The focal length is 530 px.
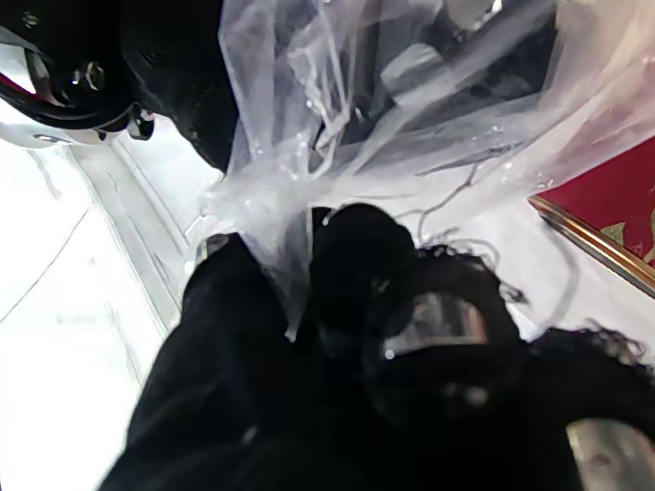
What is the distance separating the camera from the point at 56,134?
0.187 m

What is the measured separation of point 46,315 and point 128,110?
78.2 cm

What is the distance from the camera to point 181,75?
153 millimetres

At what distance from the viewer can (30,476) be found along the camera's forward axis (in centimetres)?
76.6

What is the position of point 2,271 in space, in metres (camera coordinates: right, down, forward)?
(-0.561, 0.043, 0.982)

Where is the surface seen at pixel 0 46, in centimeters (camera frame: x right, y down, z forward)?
(-9.3, -5.7, 15.9)

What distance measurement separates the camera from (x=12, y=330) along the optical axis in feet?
2.962

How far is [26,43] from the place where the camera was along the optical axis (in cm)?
15.2

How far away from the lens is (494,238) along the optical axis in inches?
20.13

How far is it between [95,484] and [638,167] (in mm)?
725

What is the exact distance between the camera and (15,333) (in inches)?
35.20

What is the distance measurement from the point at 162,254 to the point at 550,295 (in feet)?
1.736

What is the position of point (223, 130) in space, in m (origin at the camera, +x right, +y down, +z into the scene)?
(-0.027, -0.031, 0.146)

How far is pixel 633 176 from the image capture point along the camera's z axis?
0.196 meters

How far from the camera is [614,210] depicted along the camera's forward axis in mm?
199
